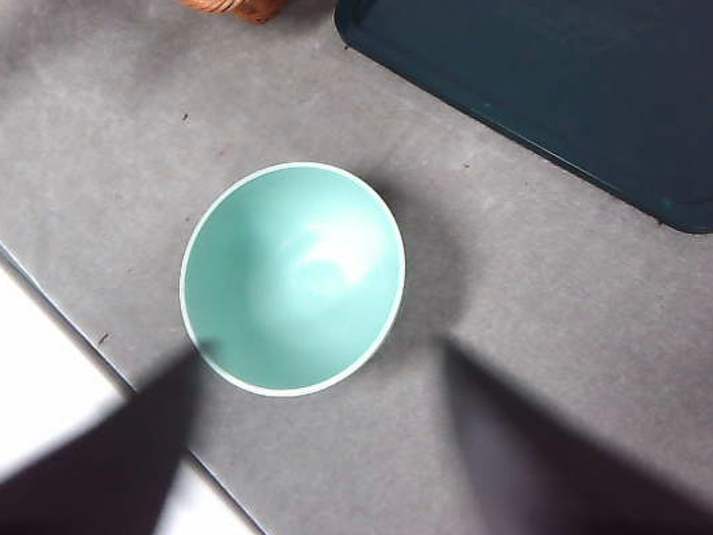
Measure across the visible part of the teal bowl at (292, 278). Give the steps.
Physical size ≈ 12.1 cm
Opposite edges: (292, 164), (292, 396)
Size in pixels = 396 - 164 = 232 px
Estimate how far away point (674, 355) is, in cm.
29.5
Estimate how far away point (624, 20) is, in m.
0.356
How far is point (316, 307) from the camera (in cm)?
35.2
